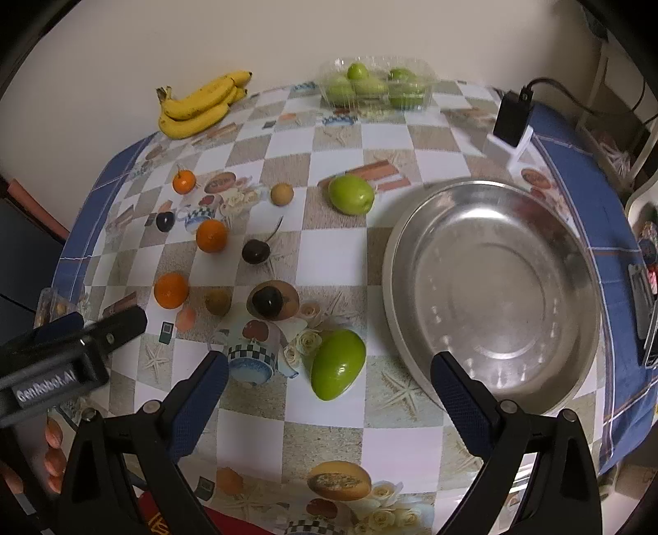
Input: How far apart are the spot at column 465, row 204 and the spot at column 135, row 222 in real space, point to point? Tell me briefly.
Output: They're about 18.9 in apart.
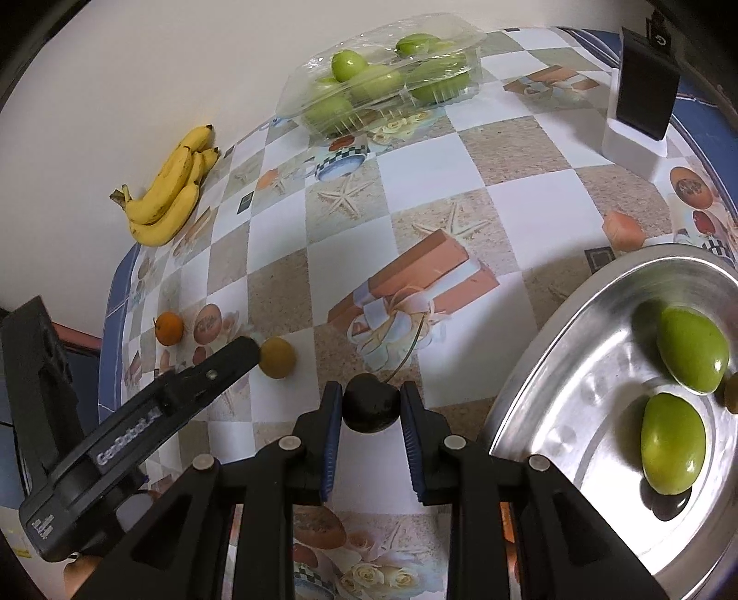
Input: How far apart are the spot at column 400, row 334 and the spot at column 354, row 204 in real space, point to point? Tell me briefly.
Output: They're about 4.0 in apart.
